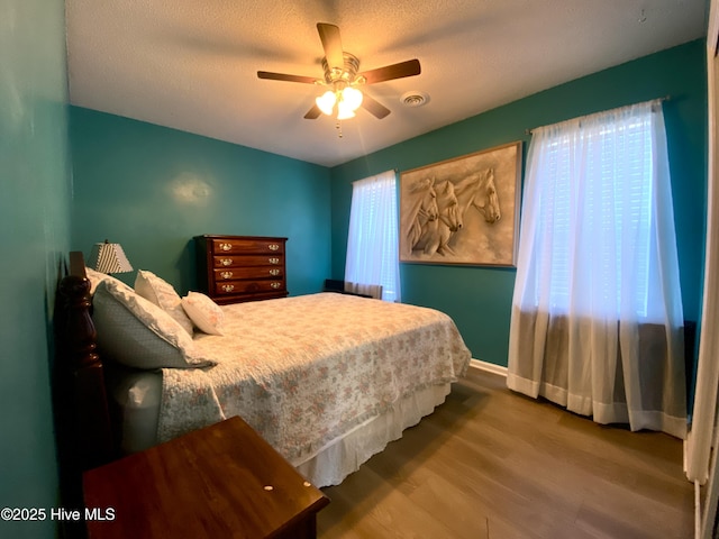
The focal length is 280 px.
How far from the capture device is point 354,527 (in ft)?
4.13

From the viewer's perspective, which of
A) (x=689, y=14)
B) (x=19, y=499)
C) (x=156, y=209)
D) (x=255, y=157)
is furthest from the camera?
(x=255, y=157)

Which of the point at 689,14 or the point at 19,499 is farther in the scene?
the point at 689,14

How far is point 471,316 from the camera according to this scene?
116 inches

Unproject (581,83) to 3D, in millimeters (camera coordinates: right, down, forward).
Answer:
(1732, -1451, 2174)

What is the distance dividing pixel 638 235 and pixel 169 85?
144 inches

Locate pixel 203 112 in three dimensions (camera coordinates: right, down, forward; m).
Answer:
(-1.49, -1.50, 2.67)

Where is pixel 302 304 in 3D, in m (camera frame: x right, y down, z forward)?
(-0.51, 0.32, 2.53)

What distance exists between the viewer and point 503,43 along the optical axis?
1.81 metres

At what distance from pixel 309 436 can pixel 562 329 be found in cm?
209

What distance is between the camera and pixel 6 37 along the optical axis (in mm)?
431

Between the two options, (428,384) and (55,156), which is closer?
(55,156)

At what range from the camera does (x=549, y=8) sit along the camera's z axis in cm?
155

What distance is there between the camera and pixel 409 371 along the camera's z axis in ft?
6.11

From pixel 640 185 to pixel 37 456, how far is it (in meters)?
3.00

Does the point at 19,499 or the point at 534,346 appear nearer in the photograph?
the point at 19,499

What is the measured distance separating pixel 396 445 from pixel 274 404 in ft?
3.25

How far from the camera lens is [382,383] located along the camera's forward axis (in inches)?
66.2

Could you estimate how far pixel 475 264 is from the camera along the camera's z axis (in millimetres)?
2834

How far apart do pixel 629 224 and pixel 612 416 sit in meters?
1.34

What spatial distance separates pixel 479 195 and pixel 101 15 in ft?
9.74

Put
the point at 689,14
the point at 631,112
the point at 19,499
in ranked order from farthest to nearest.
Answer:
the point at 631,112 → the point at 689,14 → the point at 19,499

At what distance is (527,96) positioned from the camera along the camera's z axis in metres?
2.43
